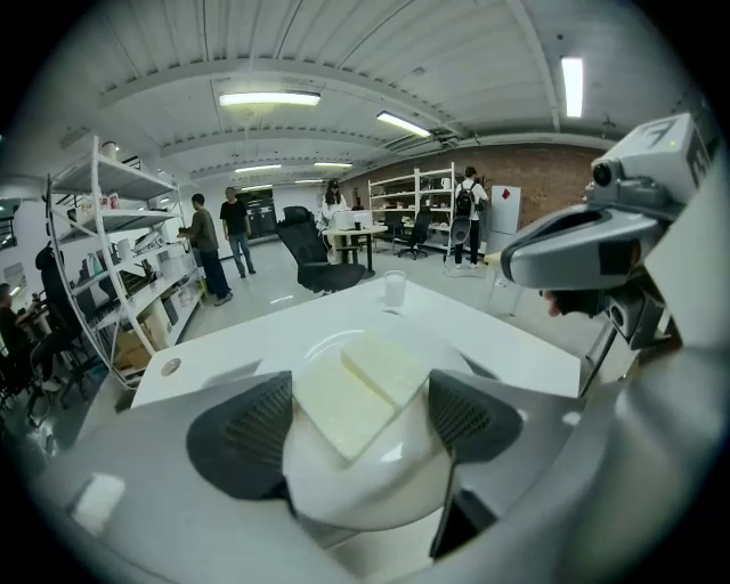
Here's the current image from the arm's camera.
Okay, point (496, 242) versus point (461, 161): which one's closer to the camera? Answer: point (496, 242)
Okay, point (504, 207) versus point (294, 179): which one's closer to the camera? Answer: point (504, 207)
Okay, point (502, 191) versus point (318, 286): which one's closer to the camera? Answer: point (318, 286)
Please compute the straight-line distance between point (337, 243) and point (294, 179). (Unit: metres) Digits only. Answer: 3.72
Distance, point (461, 161) to point (502, 191)? (Unit: metres) Digits only. Answer: 1.30
